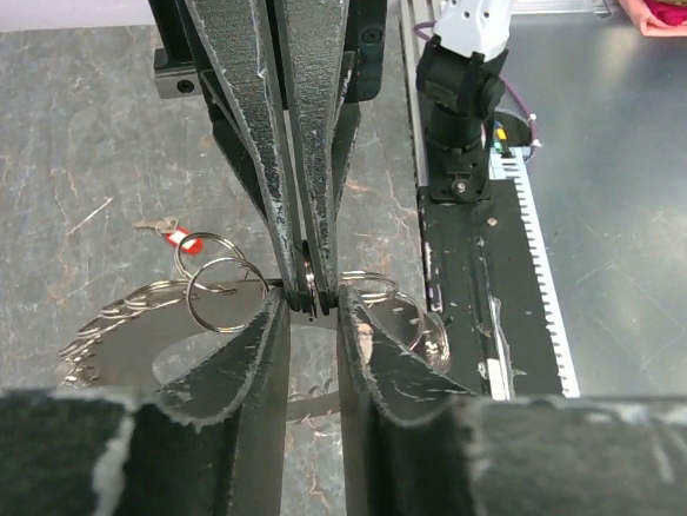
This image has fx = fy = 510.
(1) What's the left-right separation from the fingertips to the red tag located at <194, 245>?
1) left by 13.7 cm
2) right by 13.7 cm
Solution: 1) left by 13.7 cm
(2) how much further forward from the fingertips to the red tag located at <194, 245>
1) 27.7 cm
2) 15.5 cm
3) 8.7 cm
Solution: 1) 27.7 cm
